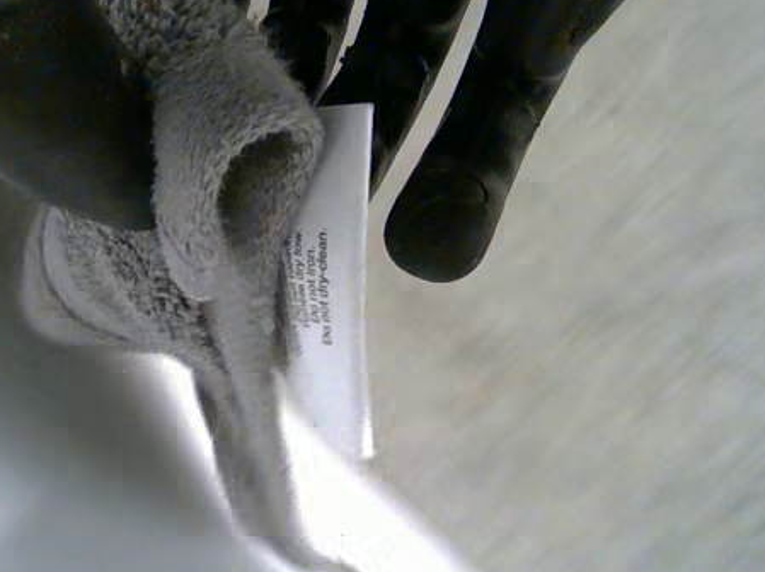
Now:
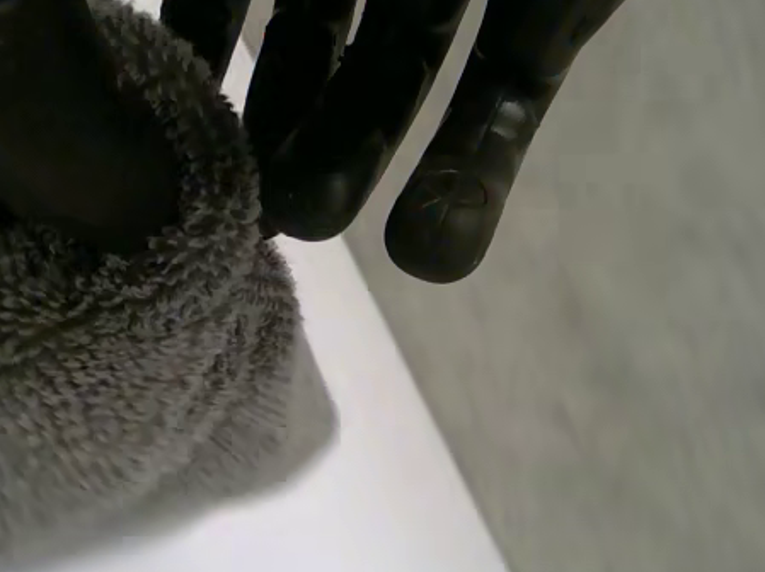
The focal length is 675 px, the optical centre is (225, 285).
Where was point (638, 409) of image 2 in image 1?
[527, 482]
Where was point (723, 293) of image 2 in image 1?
[559, 352]
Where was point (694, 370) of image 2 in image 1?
[561, 430]
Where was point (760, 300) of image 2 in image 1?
[591, 350]
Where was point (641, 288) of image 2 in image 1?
[489, 366]
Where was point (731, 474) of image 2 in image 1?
[631, 522]
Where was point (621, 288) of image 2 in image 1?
[471, 370]
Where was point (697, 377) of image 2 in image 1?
[567, 436]
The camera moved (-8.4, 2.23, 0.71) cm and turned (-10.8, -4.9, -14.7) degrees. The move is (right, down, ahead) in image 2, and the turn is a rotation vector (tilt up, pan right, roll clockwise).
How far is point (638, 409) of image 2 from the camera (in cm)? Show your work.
Same point in image 1: (527, 482)
Lens distortion: small
With the camera's turn undone = (527, 482) rotated by (10.8, 4.9, 14.7) degrees = (538, 432)
Shift in x = 538 − 638 = -100 px
Pixels from centre = 538 − 225 = 313 px
Depth = (focal length × move right − pixels from centre × move ahead) ÷ shift = (675 × (-8.4) − 313 × 0.71) ÷ (-100) = (-5670 − 222.23) ÷ (-100) = -5892.23 ÷ (-100) = 58.9 cm
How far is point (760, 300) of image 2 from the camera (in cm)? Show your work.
Same point in image 1: (591, 350)
Lens distortion: too large to triangulate
Estimated depth ≈ 52.3 cm
